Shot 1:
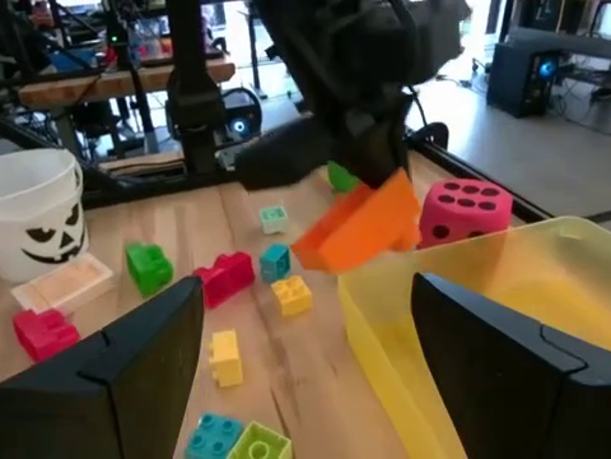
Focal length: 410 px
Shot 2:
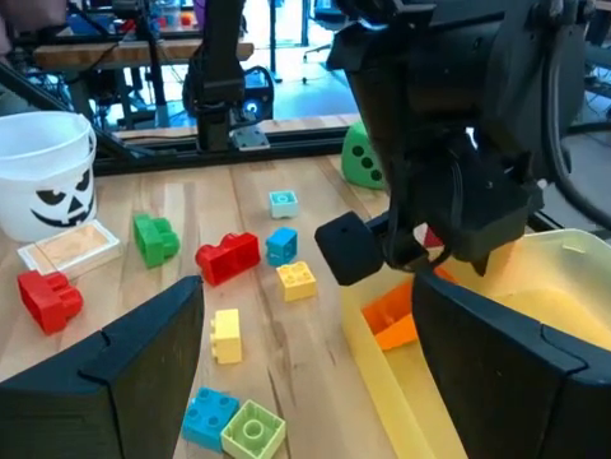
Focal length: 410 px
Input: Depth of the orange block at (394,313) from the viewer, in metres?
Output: 0.360 meters
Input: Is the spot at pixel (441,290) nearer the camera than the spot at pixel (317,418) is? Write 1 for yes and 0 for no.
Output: 1
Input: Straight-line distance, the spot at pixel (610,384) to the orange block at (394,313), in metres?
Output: 0.309 meters
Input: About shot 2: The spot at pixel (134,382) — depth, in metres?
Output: 0.064 meters
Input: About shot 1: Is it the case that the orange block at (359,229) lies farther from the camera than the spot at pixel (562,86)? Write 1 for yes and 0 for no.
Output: 0
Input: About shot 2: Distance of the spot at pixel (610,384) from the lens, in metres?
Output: 0.057 meters
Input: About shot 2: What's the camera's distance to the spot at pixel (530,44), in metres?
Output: 0.190 meters
